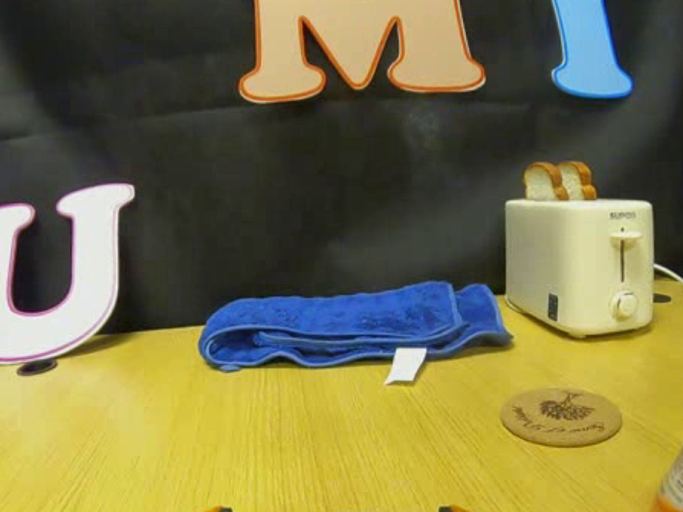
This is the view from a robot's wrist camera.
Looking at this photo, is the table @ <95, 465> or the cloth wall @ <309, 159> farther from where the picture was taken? cloth wall
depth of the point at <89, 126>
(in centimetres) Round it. 70
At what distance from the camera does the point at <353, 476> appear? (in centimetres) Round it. 28
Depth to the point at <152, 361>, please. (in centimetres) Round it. 55
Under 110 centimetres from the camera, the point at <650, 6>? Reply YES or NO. YES
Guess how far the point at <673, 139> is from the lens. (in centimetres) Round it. 74
